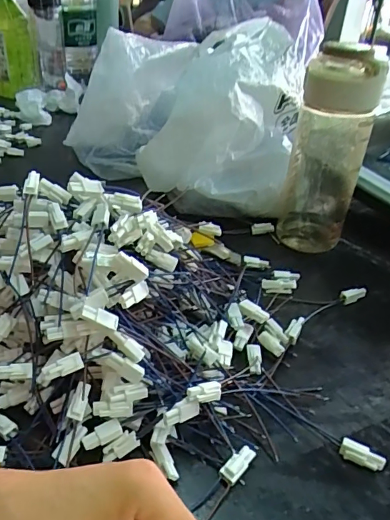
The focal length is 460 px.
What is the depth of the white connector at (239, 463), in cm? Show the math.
Edge pixels: (251, 448), (224, 480)
Real size ≈ 2.6 cm
Size in pixels = √((251 - 224)² + (480 - 448)²) = 42 px
Distance = focal length · real size / size in pixels = 460 · 2.6 / 42 = 28.5 cm
